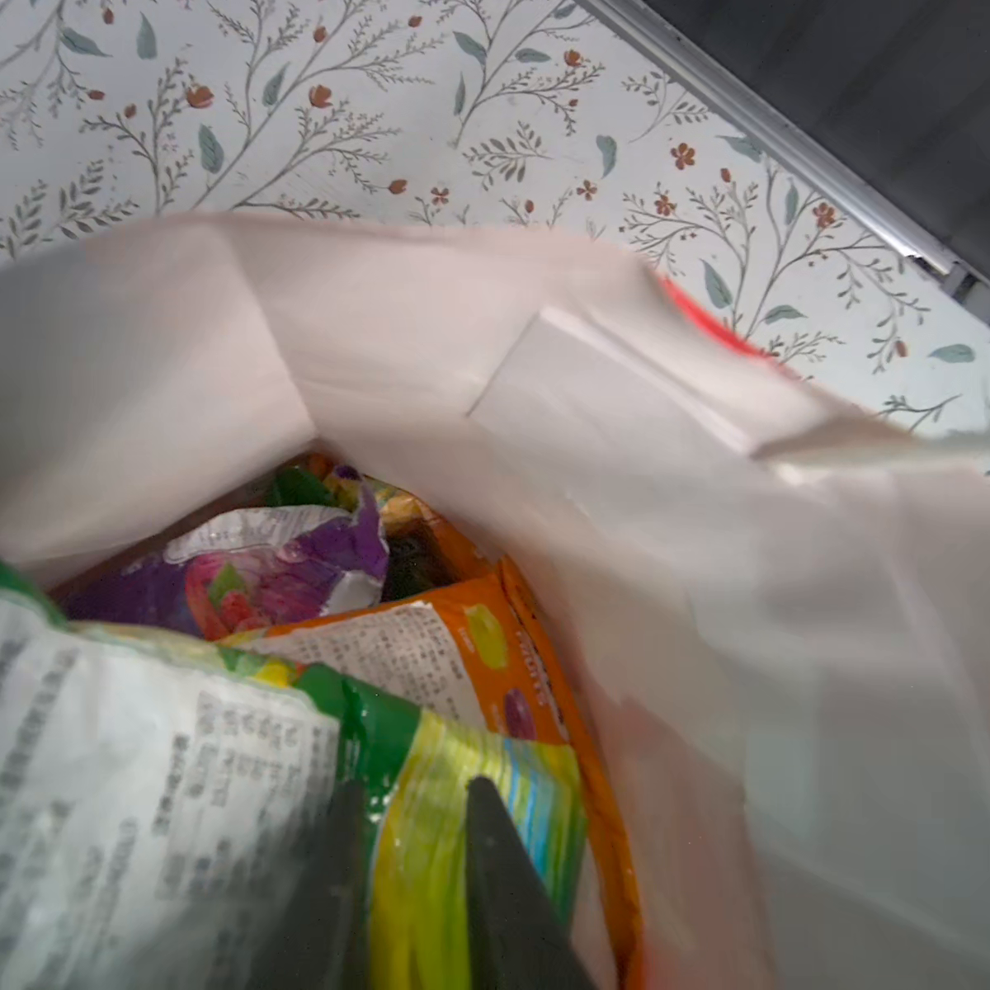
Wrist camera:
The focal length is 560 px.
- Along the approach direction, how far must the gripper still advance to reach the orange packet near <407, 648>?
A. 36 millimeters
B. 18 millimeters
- A. 36 millimeters
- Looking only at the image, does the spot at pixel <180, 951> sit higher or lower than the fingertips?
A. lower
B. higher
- A. lower
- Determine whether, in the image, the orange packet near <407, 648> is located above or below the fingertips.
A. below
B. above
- B. above
